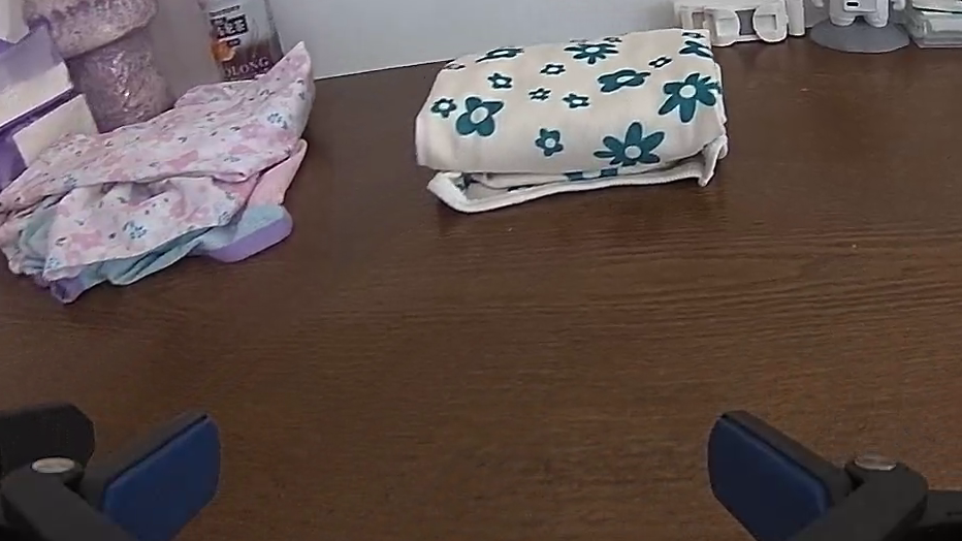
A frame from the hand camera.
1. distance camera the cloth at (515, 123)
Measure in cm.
Approx. 41.2cm.
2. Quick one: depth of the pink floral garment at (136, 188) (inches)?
Approx. 18.9in.
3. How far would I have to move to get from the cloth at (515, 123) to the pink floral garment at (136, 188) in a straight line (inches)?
Approx. 10.0in.
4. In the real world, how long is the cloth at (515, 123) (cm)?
Approx. 16.6cm.
